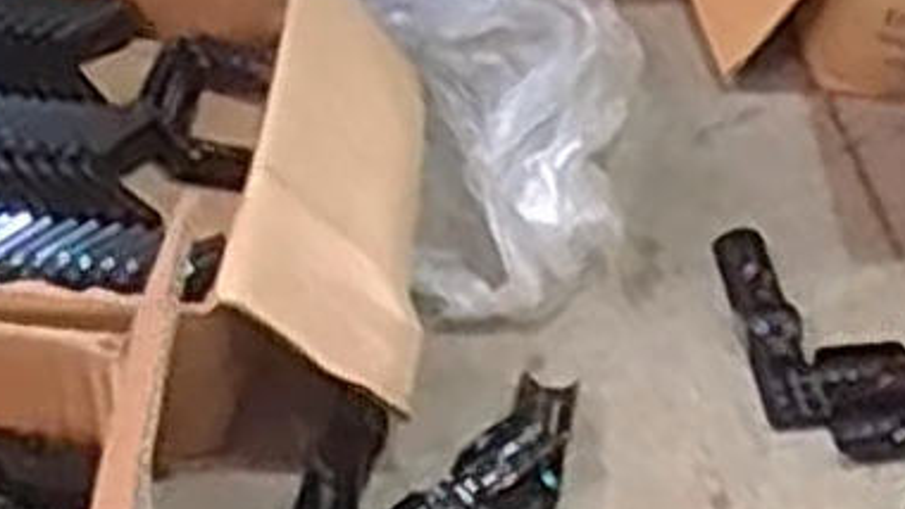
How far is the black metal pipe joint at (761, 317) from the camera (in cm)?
101.8
